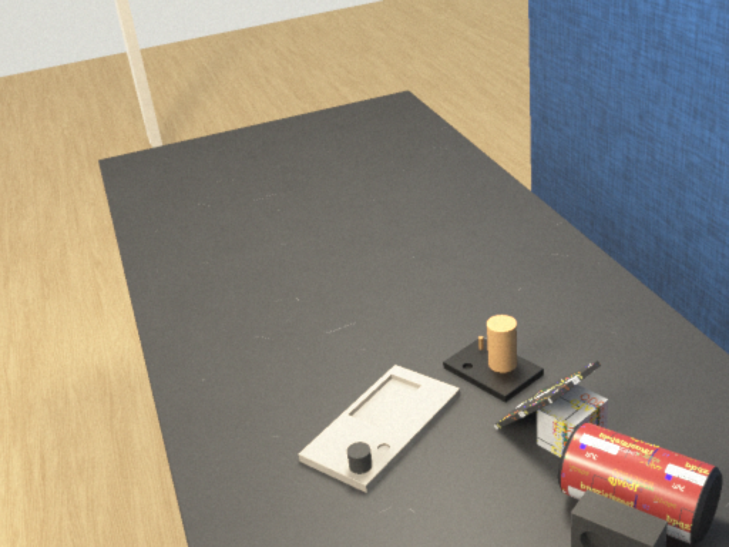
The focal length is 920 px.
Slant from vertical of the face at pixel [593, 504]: 90 degrees
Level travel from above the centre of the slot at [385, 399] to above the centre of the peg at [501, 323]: 0.135 metres
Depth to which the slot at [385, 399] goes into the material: 0.006 metres
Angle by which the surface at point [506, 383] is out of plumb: 89 degrees
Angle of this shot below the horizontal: 31 degrees
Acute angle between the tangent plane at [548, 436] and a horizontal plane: 90 degrees
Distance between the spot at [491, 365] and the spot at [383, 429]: 0.143 metres
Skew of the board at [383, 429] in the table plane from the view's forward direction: 41 degrees
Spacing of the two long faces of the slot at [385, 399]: 0.039 metres
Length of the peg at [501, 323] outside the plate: 0.052 metres
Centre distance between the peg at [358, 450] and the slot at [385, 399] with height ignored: 0.098 metres
